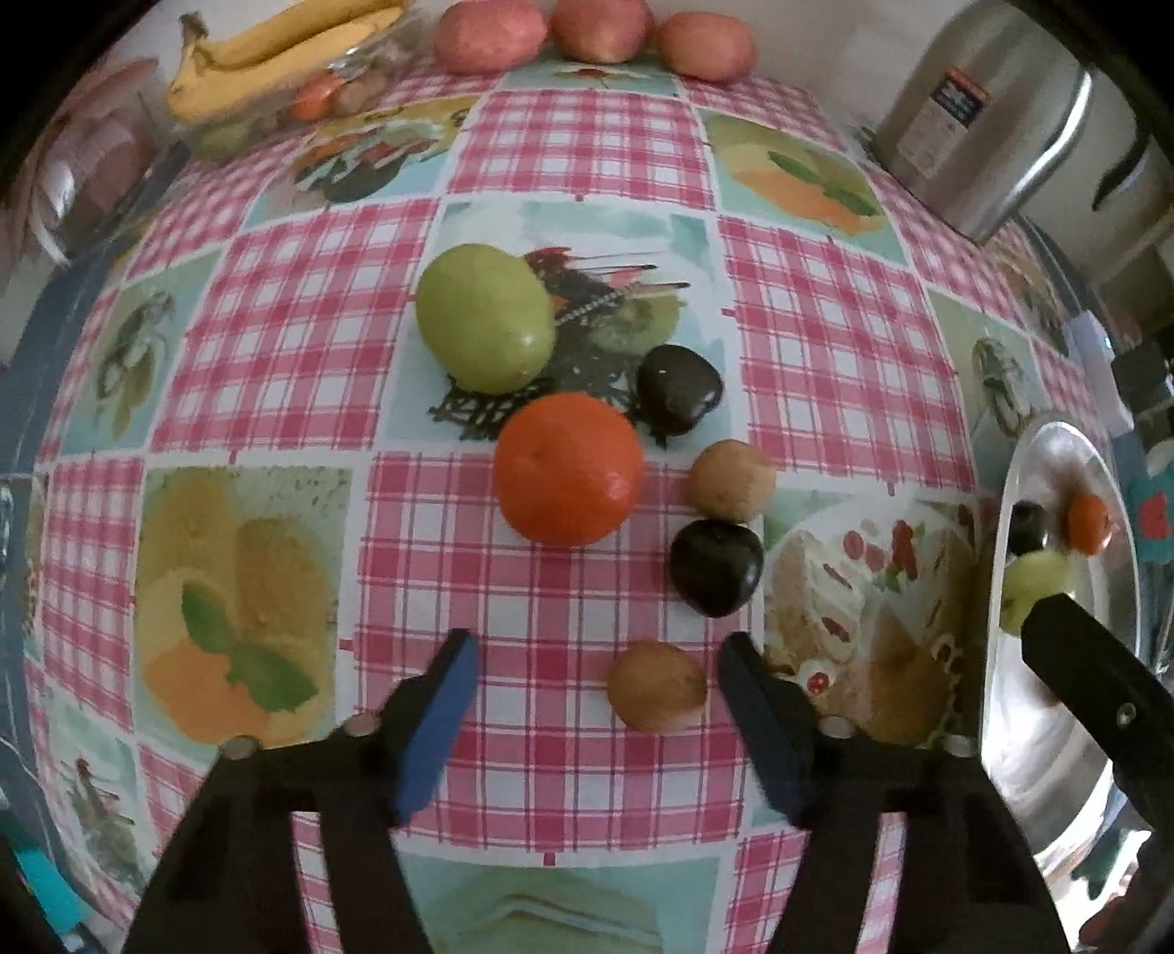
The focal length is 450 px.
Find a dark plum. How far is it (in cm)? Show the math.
Position in the image: (717, 567)
Endpoints: (701, 614), (726, 521)
Size in the image = sqrt((726 - 701)**2 + (614 - 521)**2) = 96 px
Real size ~ 2.6 cm
Depth = focal length * real size / size in the image = 450 * 2.6 / 96 = 12.2 cm
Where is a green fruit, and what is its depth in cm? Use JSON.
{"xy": [483, 316], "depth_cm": 10.7}
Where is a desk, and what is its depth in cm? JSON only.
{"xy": [551, 191], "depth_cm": 15.8}
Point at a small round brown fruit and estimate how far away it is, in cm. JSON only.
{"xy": [656, 686], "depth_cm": 10.3}
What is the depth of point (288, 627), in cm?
11.6
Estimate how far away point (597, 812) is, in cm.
11.3
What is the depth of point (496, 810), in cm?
11.0
